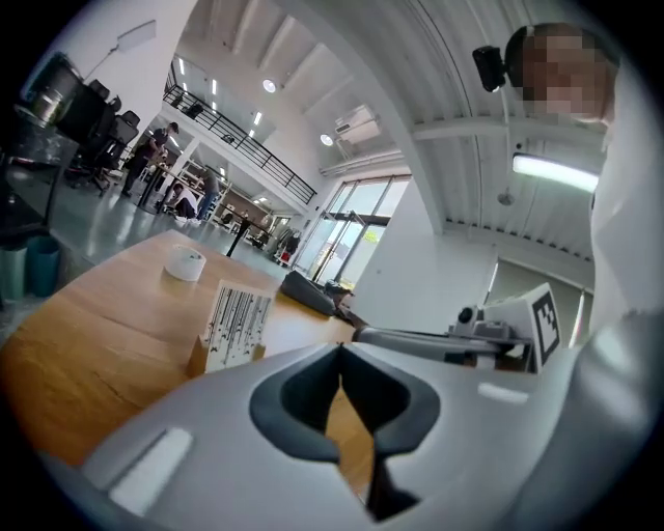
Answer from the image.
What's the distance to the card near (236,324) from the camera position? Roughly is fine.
0.2 m
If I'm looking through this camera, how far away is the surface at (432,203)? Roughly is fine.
2.1 m
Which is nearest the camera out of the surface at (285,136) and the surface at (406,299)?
the surface at (406,299)
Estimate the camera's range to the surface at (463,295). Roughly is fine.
2.1 m
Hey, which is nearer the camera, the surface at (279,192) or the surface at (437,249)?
the surface at (437,249)
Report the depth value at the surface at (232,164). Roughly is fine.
4.0 m
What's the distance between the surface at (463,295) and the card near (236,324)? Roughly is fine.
2.9 m
